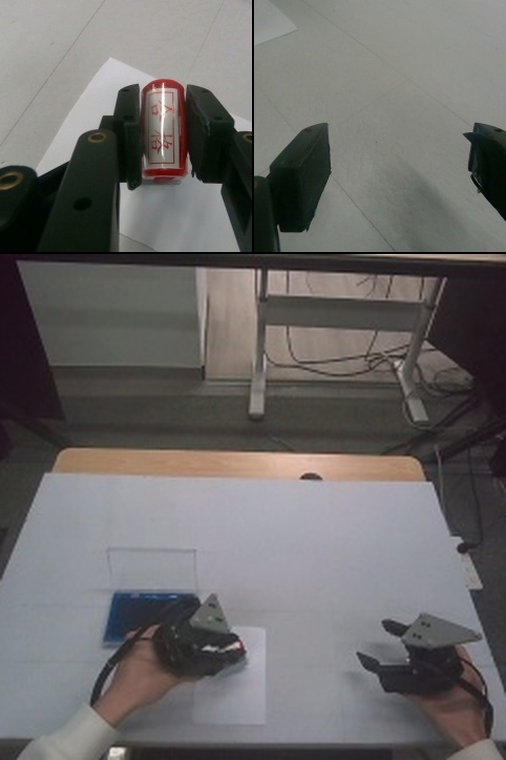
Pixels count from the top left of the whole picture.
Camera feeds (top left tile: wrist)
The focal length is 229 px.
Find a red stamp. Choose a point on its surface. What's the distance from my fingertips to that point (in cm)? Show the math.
Where the fingertips would meet: pixel (156, 116), depth ≈ 10.8 cm
Red stamp: pixel (164, 128), depth ≈ 10.3 cm
Forward = object depth - fingertip depth = 10.3 - 10.8 = -0.5 cm
Right of the fingertips ≈ 0.3 cm
Down from the fingertips ≈ 0.6 cm
Straight-line distance = sqrt(forward^2 + right^2 + down^2) = sqrt((-0.5)^2 + 0.3^2 + 0.6^2) = 0.8 cm
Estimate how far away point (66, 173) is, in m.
0.063
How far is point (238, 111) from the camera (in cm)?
16.6
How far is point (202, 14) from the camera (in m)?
0.194
